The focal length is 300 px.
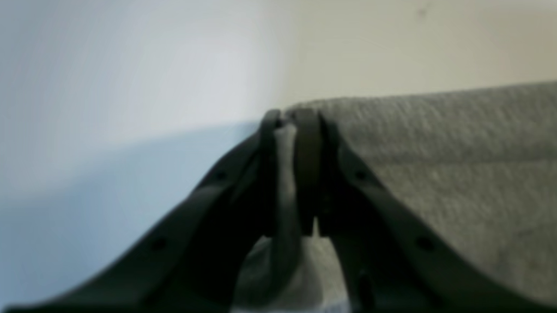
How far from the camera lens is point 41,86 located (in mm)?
210

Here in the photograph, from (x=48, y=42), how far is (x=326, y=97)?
0.199 metres

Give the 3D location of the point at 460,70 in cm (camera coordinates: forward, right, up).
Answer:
(16.7, 10.8, 5.1)

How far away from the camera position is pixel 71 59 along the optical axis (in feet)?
0.685

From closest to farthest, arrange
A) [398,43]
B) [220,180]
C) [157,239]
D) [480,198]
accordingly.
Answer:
[157,239]
[220,180]
[480,198]
[398,43]

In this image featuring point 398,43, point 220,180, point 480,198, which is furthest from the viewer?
point 398,43

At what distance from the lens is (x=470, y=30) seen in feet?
0.558

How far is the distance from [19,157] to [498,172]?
0.287 m

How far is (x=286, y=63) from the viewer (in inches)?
7.27

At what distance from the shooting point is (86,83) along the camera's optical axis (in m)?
0.205

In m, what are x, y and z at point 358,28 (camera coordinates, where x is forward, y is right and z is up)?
(0.181, 0.051, 0.081)

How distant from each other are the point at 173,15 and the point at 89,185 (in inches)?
4.88

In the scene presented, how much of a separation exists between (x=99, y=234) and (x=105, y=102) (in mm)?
84

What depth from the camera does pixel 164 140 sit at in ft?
0.625

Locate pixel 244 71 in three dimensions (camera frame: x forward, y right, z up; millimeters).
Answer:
(188, -21, 54)

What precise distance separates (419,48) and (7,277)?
0.293m

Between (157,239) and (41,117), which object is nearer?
(157,239)

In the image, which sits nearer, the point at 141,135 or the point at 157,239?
the point at 157,239

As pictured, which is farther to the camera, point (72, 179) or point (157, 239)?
point (72, 179)

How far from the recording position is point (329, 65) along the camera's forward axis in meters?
0.180

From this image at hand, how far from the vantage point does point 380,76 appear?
17.4cm

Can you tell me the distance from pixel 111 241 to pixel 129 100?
0.292 ft

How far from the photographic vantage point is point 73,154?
0.654 feet
